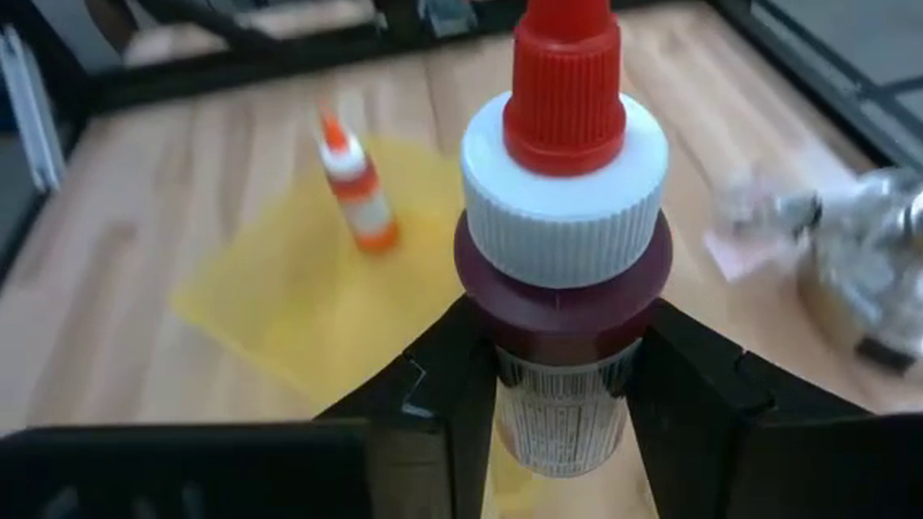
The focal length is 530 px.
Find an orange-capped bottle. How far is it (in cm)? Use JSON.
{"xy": [351, 172], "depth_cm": 36.1}
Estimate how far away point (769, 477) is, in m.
0.058
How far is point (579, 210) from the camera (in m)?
0.061
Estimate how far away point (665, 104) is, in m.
0.517
